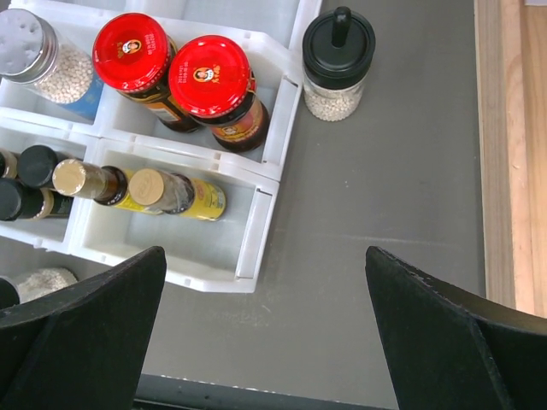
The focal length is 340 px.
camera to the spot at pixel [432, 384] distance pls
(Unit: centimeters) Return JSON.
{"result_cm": 8.9}
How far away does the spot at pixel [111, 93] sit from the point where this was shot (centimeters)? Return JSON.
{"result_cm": 33.5}
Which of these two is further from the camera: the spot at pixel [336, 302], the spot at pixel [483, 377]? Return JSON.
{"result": "spot at pixel [336, 302]"}
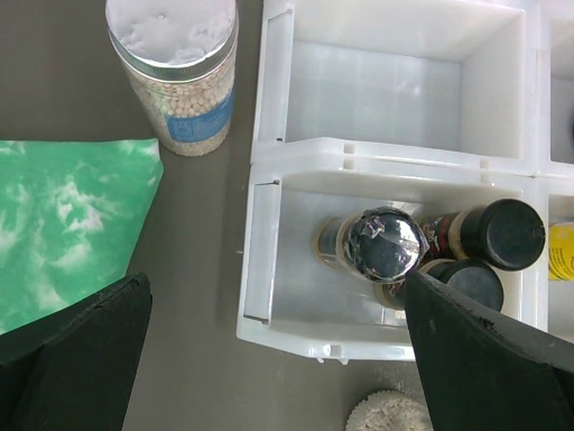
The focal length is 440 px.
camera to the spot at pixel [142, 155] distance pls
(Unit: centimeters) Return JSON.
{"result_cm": 27.2}
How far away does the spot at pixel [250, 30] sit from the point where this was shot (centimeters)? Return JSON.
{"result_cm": 35.0}
